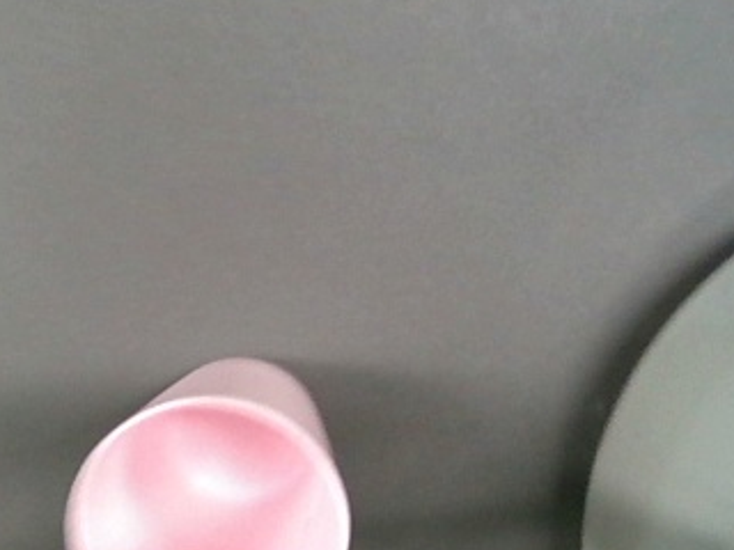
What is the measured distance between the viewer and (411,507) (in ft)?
1.045

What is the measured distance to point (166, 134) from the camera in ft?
0.970

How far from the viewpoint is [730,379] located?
246mm

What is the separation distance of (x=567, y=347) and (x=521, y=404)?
0.025 m

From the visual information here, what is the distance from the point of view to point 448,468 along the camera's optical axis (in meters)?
0.317

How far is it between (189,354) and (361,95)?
105 mm

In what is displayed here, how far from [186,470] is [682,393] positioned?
158mm

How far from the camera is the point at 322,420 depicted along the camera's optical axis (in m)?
0.312

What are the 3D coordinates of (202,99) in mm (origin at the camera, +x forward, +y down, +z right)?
(295, -57, -54)

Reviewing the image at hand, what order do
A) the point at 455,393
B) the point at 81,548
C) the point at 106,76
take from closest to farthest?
1. the point at 81,548
2. the point at 106,76
3. the point at 455,393

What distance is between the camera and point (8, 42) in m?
0.289

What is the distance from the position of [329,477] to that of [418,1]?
15.5 cm

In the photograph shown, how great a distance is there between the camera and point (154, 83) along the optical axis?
29.3cm

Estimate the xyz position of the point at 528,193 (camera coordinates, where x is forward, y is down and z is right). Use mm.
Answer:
(304, -26, 53)

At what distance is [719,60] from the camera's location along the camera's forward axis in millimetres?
301

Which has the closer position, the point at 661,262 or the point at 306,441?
the point at 306,441

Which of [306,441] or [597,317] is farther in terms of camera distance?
[597,317]

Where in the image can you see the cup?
[212,528]
